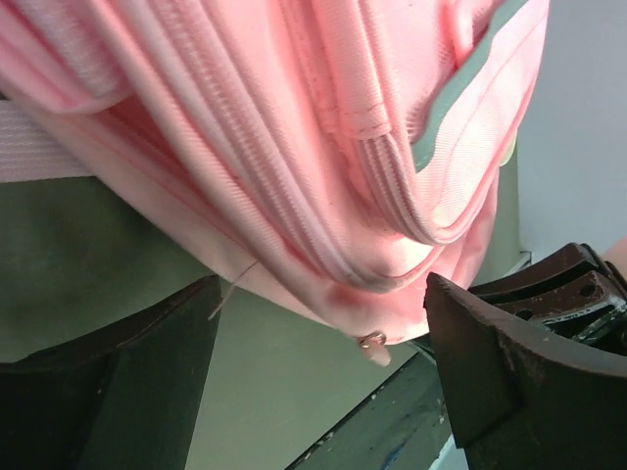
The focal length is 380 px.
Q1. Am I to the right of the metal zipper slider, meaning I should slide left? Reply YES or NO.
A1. NO

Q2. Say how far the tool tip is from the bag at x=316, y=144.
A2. about 2.4 in

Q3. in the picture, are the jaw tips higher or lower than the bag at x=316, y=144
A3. lower

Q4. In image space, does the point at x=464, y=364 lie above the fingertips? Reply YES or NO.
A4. NO

